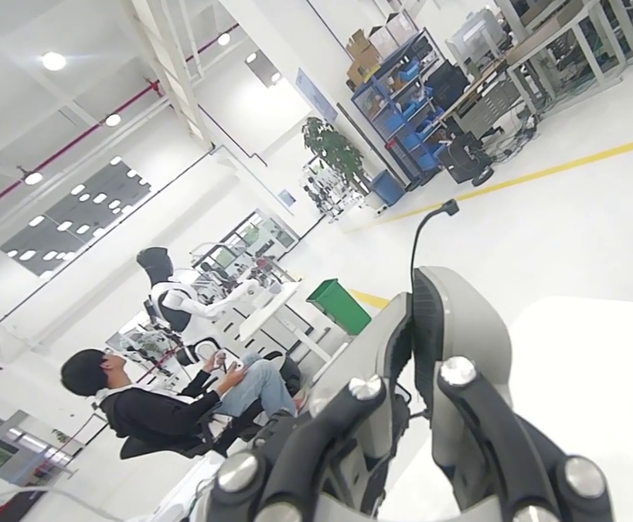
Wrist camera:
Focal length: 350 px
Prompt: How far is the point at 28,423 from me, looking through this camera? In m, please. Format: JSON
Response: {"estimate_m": 5.782}

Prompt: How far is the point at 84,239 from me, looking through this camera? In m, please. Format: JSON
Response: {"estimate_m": 6.466}

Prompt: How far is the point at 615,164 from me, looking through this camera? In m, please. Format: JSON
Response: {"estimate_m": 1.656}

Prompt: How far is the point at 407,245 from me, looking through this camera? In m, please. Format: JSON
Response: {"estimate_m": 3.447}

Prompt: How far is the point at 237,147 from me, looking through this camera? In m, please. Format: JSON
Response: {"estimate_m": 6.875}

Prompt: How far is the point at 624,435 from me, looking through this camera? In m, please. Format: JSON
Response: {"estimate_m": 0.240}

